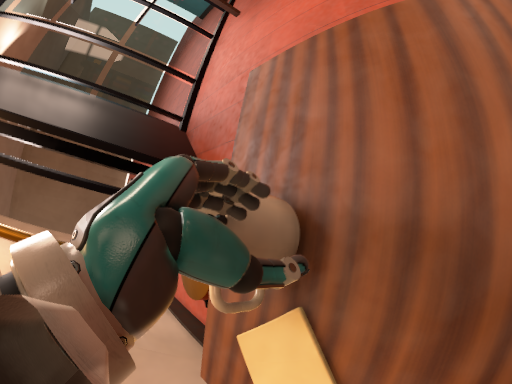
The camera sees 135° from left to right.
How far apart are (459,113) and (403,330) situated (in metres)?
0.192

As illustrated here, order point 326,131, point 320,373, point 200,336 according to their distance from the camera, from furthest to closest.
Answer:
point 200,336 → point 326,131 → point 320,373

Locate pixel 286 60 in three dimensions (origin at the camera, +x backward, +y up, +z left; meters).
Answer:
(-0.324, 0.226, -0.052)

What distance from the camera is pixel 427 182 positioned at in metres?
0.141

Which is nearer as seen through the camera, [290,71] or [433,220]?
[433,220]

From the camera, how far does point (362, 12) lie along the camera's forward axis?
2.400 ft

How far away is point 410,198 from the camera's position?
0.495 ft

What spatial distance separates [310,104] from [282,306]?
0.251m

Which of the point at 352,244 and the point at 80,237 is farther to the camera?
the point at 352,244

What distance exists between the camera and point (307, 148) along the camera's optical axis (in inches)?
9.87

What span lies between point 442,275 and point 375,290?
2.38 inches

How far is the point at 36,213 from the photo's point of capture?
3.493 m

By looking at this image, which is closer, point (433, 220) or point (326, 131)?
point (433, 220)

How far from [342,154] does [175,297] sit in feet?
5.372

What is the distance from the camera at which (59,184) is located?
3.991m

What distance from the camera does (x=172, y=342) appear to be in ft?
2.734

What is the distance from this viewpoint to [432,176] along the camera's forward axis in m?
0.139

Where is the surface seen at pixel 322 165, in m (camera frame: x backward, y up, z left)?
(-0.229, 0.029, -0.073)

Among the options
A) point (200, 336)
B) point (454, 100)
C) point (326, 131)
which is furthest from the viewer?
point (200, 336)

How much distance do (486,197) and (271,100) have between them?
313 mm

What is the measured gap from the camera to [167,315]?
1.127 meters

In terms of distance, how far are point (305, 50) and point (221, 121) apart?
4.162 ft

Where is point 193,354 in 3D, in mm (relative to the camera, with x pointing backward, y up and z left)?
(-775, -749, 288)
